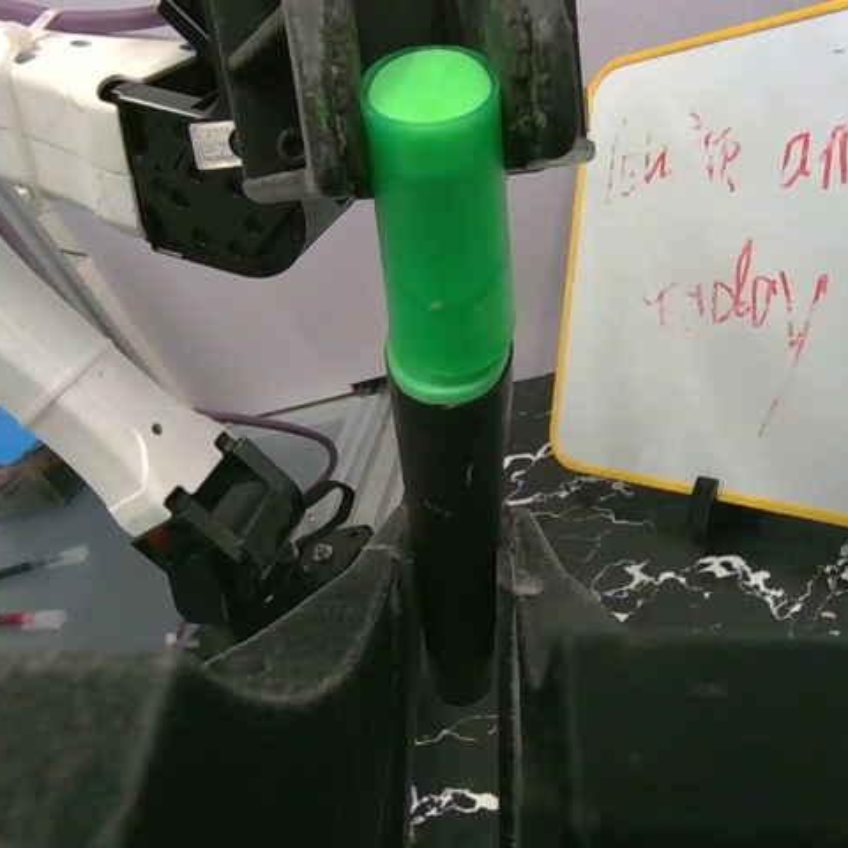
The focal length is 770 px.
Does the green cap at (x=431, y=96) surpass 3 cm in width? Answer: no
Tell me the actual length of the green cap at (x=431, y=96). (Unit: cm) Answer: 3.9 cm
